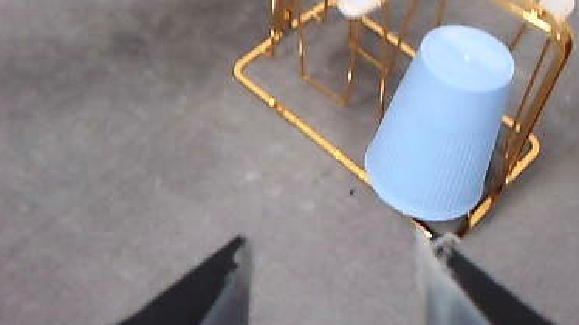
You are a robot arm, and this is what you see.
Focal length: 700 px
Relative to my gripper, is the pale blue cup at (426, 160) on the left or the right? The pale blue cup at (426, 160)? right.
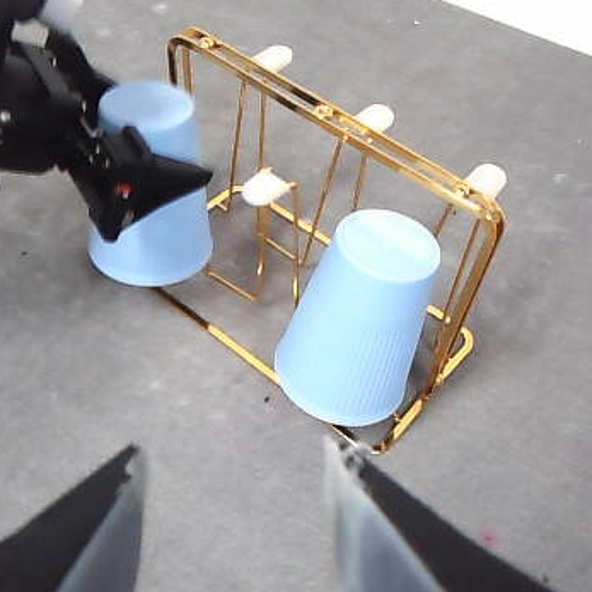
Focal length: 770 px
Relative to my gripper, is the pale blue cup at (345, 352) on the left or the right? The pale blue cup at (345, 352)? right.
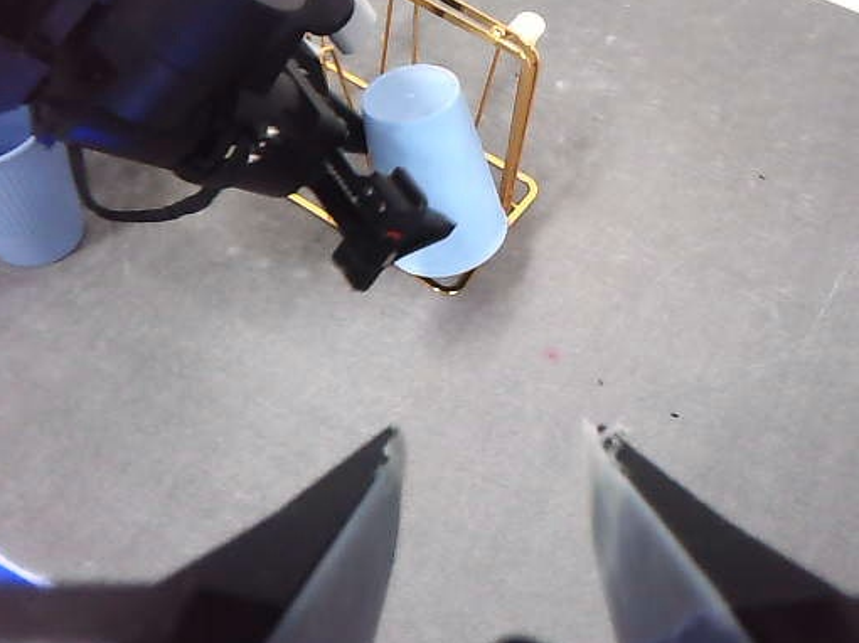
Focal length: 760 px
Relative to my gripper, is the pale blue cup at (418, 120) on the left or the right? The pale blue cup at (418, 120)? left.
